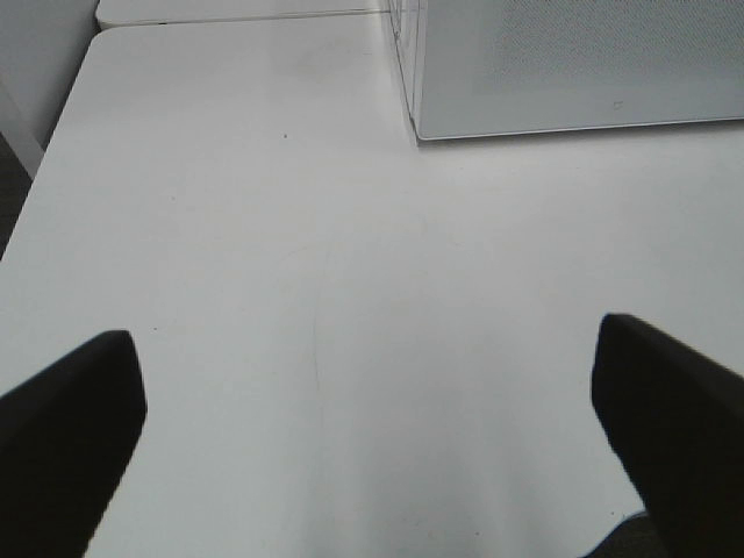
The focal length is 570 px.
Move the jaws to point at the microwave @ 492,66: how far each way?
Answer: Move 4.2 inches to the right and 1.9 inches up.
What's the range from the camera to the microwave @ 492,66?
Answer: 18.7 inches from the camera.
